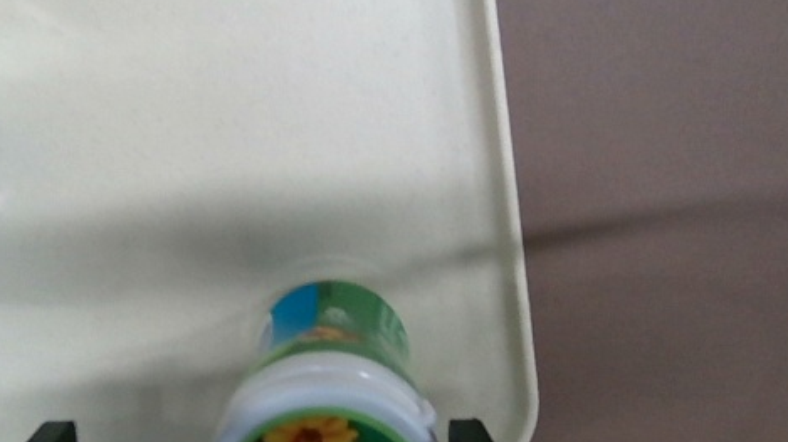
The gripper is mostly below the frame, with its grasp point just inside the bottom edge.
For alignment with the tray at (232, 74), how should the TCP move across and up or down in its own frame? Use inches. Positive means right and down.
(-0.6, -3.5)
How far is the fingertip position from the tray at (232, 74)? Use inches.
4.3
